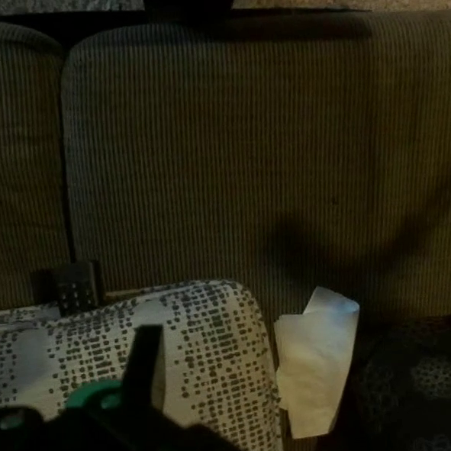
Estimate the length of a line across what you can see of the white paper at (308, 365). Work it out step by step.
Real span ≈ 19.6 cm
Edge pixels: (297, 438), (321, 288)
Span in pixels = √((321 − 297)² + (438 − 288)²) = 152 px
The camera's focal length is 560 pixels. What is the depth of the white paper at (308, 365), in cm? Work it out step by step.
Depth = focal length × real span / span in pixels = 560 × 19.6 / 152 = 72.2 cm
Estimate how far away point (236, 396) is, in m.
0.55
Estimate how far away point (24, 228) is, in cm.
64.9
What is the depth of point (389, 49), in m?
0.61
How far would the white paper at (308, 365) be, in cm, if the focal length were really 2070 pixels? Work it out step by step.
Depth = focal length × real span / span in pixels = 2070 × 19.6 / 152 = 266.9 cm
